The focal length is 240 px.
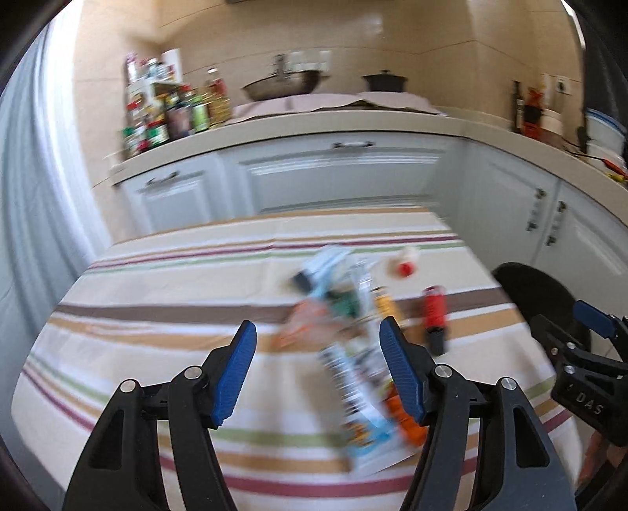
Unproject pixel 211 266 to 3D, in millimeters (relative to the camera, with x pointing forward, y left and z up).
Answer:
(329, 155, -4)

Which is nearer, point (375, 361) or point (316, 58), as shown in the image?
point (375, 361)

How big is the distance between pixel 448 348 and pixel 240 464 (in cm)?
20.2

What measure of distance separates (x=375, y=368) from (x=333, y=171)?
0.63 m

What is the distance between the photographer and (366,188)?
731 millimetres

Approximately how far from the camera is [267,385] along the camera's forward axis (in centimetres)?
18.1

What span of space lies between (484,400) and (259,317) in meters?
0.22

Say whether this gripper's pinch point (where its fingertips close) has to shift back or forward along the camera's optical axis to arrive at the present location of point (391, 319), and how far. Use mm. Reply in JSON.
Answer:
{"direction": "back", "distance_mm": 19}

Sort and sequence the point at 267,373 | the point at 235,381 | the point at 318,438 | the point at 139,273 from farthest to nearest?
the point at 139,273
the point at 267,373
the point at 318,438
the point at 235,381

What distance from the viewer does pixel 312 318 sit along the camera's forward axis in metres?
0.20

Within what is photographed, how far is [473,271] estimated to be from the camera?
27.1 cm

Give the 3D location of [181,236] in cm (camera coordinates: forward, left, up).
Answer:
(42.1, 26.9, 5.6)

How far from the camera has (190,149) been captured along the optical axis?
0.57 m

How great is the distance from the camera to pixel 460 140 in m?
0.63

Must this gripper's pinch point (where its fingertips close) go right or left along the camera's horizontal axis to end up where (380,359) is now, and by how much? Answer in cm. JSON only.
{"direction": "right", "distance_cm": 4.6}

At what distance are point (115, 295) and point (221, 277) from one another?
0.20 meters

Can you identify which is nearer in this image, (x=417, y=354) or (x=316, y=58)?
(x=417, y=354)

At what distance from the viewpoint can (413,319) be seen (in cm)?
22.5

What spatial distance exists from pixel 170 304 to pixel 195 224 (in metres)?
0.54

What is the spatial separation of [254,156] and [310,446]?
2.255ft

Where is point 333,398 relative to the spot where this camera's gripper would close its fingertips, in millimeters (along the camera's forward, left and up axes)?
(38, -13, -71)

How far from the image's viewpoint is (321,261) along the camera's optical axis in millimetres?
278

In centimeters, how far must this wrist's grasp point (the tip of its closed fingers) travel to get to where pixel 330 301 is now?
10.2

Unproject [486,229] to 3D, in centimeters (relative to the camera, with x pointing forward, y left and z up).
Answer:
(64.1, -55.4, 11.2)

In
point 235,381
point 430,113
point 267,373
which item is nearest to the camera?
point 235,381

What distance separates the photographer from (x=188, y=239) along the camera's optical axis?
1.332 ft

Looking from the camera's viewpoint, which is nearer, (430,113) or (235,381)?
(235,381)
